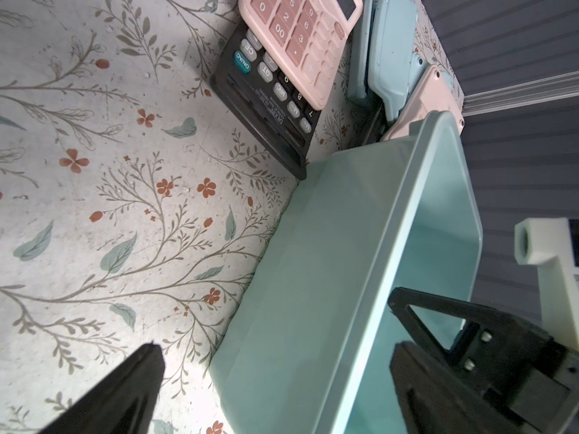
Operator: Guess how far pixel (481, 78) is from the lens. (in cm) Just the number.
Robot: 66.9
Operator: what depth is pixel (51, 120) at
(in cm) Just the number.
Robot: 14.1
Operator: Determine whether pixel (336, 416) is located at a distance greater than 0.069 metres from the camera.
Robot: Yes
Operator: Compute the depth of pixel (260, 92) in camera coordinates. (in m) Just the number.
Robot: 0.214
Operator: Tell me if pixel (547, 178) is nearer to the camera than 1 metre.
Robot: Yes
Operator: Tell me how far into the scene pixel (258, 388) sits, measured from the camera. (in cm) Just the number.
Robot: 16.6
